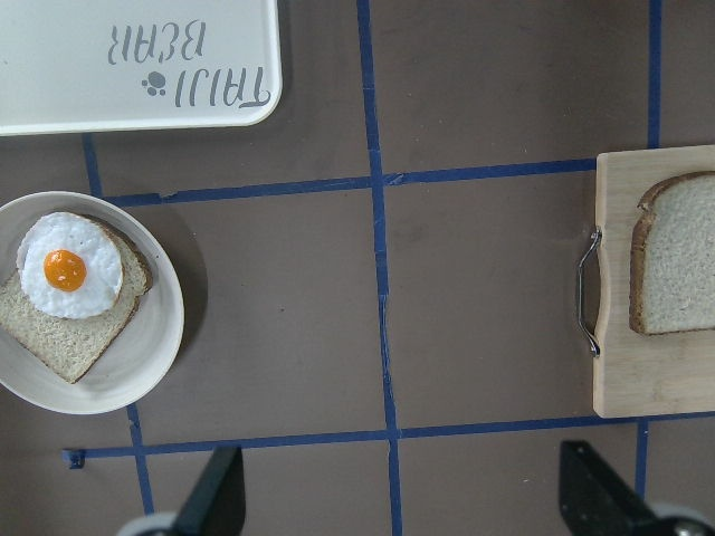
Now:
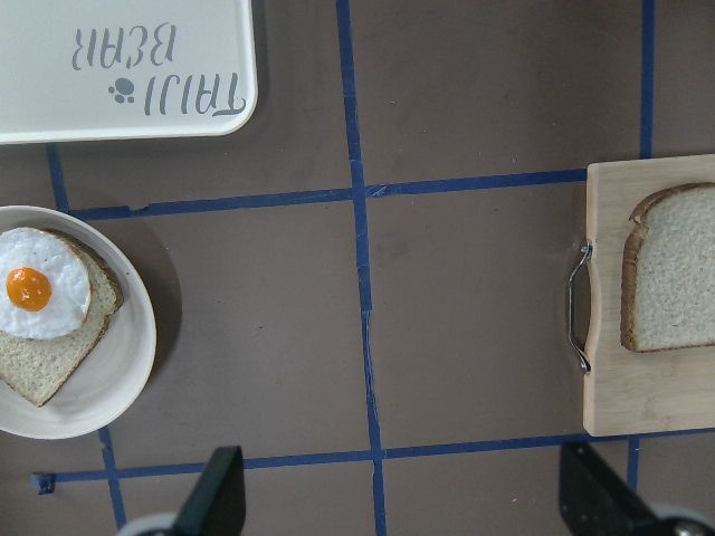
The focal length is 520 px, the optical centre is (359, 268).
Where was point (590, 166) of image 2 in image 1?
[599, 156]
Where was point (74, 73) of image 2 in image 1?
[109, 67]
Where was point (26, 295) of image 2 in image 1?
[62, 276]
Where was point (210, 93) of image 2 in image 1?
[237, 86]
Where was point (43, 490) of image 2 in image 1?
[73, 465]
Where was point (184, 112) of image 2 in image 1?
[212, 104]
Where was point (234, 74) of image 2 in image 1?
[260, 68]
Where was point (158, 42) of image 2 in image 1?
[188, 38]
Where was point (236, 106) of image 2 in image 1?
[261, 98]
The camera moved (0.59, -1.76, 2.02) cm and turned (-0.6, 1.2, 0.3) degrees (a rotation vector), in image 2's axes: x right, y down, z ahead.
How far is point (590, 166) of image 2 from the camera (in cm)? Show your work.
In image 1: (599, 156)
Lens distortion: small
Without the rotation = (599, 156) rotated by (0.6, -1.2, -0.3) degrees = (586, 150)
Shift in y = 150 − 166 = -16 px
Pixels from centre = 150 − 268 = -118 px
Depth = (focal length × move down − pixels from centre × move ahead) ÷ shift = (520 × (-1.76) − (-118) × 2.02) ÷ (-16) = (-915.2 − (-238.36)) ÷ (-16) = -676.84 ÷ (-16) = 42.3 cm
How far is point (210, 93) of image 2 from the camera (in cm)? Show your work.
In image 1: (237, 86)
Lens distortion: small
Without the rotation = (237, 86) rotated by (0.6, -1.2, -0.3) degrees = (224, 80)
Shift in x = 224 − 210 = 14 px
Pixels from centre = 224 − 359 = -135 px
Depth = (focal length × move right − pixels from centre × move ahead) ÷ shift = (520 × 0.59 − (-135) × 2.02) ÷ 14 = (306.8 − (-272.7)) ÷ 14 = 579.5 ÷ 14 = 41.4 cm
